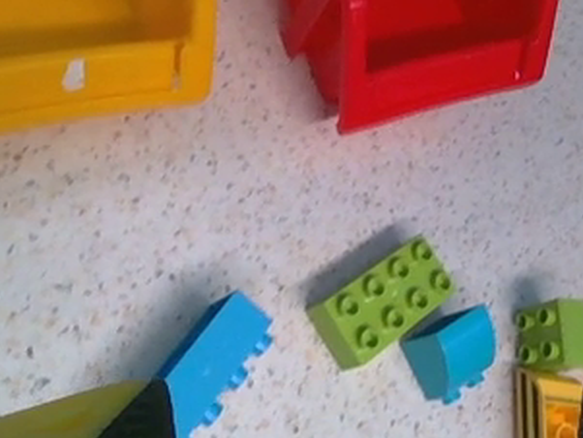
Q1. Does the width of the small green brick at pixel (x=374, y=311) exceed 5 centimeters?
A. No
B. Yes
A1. A.

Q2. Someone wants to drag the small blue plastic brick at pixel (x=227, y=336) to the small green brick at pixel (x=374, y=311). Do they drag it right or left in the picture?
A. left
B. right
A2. B.

